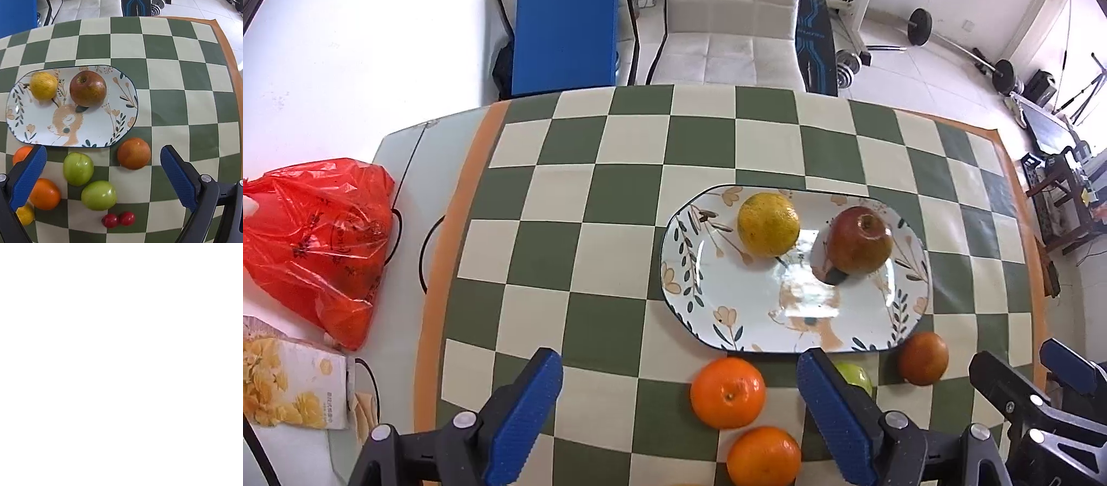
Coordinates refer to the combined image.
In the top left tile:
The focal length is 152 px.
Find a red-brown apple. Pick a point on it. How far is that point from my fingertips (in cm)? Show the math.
Where the fingertips would meet: at (103, 145), depth: about 12.9 cm
Red-brown apple: at (88, 88), depth: about 24.2 cm
Forward = object depth - fingertip depth = 24.2 - 12.9 = 11.3 cm
Right of the fingertips: about -2.4 cm
Down from the fingertips: about -6.1 cm
Distance = sqrt(forward^2 + right^2 + down^2) = sqrt(11.3^2 + (-2.4)^2 + (-6.1)^2) = 13.1 cm
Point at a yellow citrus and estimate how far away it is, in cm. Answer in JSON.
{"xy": [44, 85], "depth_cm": 25.9}
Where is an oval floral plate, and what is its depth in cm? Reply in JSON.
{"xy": [25, 123], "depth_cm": 29.4}
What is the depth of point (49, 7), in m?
0.862
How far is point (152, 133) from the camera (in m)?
0.274
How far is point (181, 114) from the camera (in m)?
0.278
